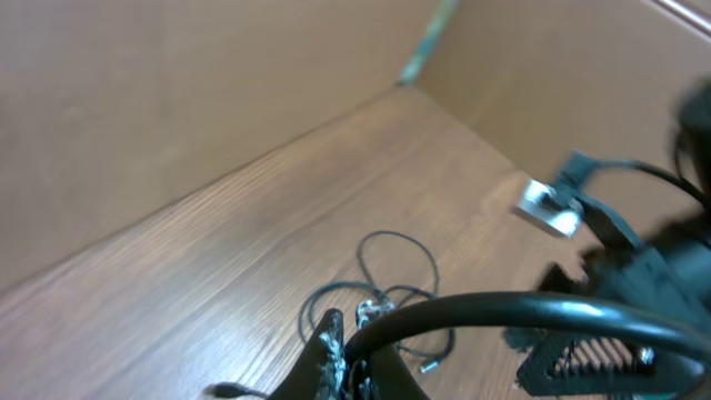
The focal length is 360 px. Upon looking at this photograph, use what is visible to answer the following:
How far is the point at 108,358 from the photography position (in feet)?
1.391

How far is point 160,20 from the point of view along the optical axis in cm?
35.4

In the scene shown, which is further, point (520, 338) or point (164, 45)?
point (164, 45)

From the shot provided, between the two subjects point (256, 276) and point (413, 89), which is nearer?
point (256, 276)

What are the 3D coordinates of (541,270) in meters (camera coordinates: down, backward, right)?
(0.149, -0.765, 0.394)

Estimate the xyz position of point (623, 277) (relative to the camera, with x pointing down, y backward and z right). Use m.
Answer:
(0.040, -0.185, 0.138)

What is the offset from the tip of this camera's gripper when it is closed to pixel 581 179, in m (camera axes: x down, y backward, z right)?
(-0.048, -0.145, 0.152)

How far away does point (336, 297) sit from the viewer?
0.570 meters

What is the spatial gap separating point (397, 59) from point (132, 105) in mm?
641

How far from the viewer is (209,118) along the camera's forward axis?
0.508 meters

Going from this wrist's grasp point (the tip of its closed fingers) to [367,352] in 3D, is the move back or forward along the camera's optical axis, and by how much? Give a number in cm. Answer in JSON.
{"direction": "back", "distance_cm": 2.4}

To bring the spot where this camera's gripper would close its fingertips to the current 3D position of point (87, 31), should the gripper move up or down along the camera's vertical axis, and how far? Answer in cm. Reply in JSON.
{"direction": "up", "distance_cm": 18.1}

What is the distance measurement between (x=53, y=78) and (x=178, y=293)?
0.297 m

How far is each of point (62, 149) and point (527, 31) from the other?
2.910ft

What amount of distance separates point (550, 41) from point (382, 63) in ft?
1.233

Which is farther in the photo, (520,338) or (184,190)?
(184,190)

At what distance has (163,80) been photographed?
406mm

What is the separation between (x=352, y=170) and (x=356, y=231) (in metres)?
0.150

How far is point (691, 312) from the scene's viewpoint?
0.606 feet

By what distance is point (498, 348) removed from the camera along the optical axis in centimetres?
61.4

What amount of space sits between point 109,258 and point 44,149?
192mm

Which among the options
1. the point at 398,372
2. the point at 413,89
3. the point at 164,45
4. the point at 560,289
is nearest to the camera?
the point at 398,372

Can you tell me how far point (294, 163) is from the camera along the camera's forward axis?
2.325 feet

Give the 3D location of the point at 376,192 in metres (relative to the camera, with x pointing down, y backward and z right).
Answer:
(-0.016, -0.734, 0.039)

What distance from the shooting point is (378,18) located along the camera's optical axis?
2.206 ft

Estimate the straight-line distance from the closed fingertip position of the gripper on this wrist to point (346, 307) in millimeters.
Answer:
489

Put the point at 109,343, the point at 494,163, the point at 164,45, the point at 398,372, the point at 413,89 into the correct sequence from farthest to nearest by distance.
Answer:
the point at 413,89
the point at 494,163
the point at 109,343
the point at 164,45
the point at 398,372
